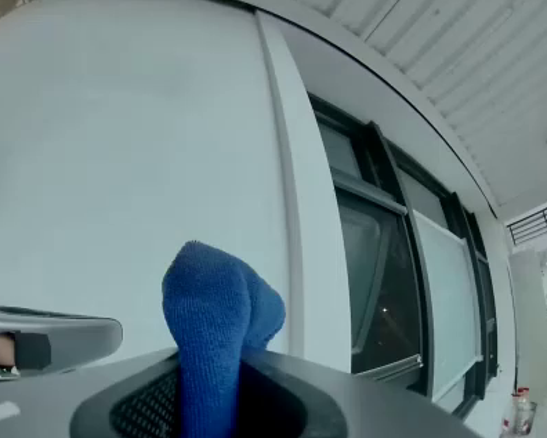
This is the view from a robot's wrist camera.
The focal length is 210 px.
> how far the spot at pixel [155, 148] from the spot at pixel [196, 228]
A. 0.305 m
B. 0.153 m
B.
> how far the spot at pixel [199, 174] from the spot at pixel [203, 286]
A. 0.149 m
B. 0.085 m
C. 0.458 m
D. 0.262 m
D.
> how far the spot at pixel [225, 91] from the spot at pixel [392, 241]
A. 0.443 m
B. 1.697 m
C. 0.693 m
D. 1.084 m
D.
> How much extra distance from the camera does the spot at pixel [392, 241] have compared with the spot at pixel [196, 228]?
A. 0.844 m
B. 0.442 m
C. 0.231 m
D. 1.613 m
A.
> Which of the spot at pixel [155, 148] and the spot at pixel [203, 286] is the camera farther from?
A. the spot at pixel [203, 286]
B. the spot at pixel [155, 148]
B.
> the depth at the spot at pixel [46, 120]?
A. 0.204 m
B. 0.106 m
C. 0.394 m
A.
